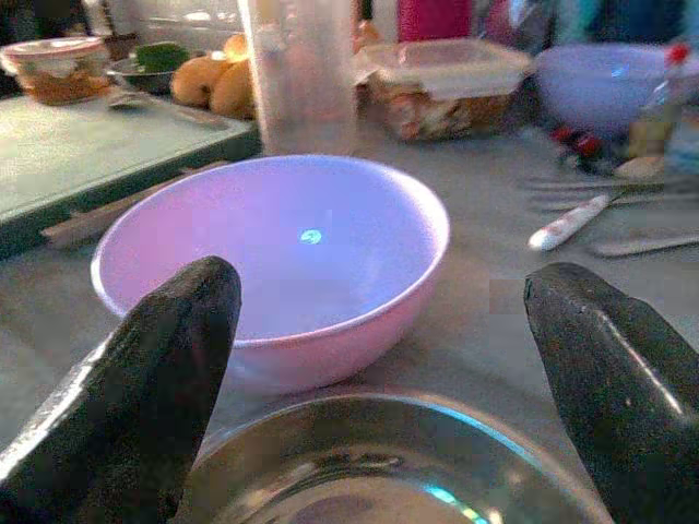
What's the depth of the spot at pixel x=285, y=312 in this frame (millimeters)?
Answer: Somewhere near 215 mm.
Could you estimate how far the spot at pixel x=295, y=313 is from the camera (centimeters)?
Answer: 21.4 cm.
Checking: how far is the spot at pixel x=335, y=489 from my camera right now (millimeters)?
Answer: Depth: 142 mm.
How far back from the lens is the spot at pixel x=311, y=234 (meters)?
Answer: 0.233 m from the camera.
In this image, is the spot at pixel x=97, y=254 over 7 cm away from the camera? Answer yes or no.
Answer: yes
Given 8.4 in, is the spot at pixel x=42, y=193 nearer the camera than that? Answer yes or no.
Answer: no
